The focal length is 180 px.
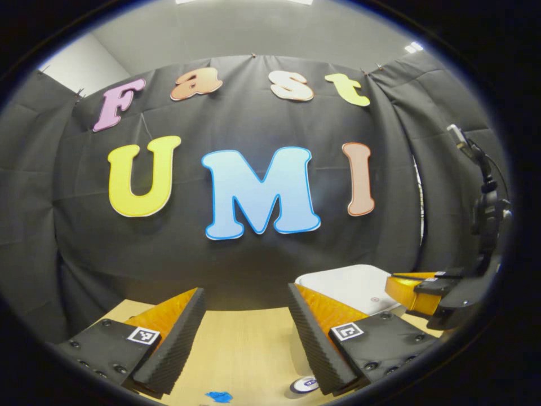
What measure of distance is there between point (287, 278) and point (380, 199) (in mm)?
592

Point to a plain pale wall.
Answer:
(75, 60)

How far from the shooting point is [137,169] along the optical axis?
587mm

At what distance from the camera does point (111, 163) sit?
0.54 m

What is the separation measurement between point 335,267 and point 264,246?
0.34 metres

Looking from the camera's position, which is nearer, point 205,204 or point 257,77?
point 205,204

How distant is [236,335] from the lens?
0.48 meters

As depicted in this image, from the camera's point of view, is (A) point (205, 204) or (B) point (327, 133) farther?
(B) point (327, 133)

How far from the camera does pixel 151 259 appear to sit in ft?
1.90

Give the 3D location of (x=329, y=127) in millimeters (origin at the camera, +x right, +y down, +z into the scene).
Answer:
(301, -410, 773)

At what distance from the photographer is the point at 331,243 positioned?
2.298 ft

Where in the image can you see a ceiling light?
[411, 49]

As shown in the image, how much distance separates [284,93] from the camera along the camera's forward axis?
0.80 m

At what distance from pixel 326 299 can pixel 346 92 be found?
1.23 m

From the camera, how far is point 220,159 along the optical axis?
2.065 ft

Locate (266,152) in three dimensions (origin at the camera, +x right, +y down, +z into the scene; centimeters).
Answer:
(-1.1, -23.1, 70.0)

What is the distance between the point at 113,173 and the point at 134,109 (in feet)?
1.51

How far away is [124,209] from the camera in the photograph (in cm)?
55.4
